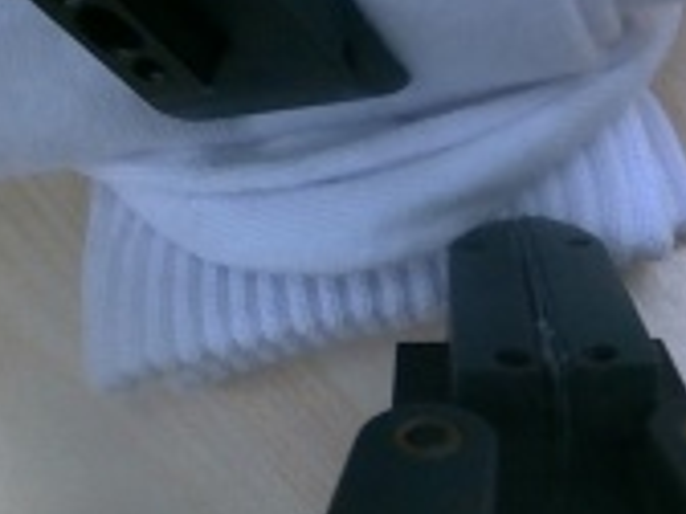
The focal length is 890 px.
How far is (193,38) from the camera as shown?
78 millimetres

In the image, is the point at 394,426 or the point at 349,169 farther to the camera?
the point at 349,169

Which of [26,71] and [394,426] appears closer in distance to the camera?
[394,426]

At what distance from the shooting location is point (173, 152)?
0.106 metres

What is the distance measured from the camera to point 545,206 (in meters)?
0.100

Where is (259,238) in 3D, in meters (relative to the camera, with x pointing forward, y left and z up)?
(0.106, 0.009, 0.002)

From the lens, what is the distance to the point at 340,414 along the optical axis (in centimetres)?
11.9

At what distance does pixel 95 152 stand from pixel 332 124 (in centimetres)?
2.7

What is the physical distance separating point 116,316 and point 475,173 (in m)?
0.054

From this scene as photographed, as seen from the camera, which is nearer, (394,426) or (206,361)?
(394,426)

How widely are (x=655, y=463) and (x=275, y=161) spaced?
0.190 feet

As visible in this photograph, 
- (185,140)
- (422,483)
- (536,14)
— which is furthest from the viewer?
(185,140)

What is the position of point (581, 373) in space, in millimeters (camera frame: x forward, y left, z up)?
(62, -17, -8)

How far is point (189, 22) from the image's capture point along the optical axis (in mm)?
78

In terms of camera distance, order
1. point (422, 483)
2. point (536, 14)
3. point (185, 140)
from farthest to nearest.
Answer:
1. point (185, 140)
2. point (536, 14)
3. point (422, 483)

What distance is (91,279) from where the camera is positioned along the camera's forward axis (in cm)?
13.0

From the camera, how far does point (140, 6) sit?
7.3cm

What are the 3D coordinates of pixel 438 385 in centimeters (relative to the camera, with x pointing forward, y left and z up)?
(7.6, -0.8, -1.1)

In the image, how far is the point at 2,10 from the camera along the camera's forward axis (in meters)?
0.098

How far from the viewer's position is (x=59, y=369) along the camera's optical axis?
13.2 centimetres

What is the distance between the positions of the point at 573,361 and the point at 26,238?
0.322 ft

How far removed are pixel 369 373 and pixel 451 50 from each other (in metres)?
0.047

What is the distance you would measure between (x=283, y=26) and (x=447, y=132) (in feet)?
0.093
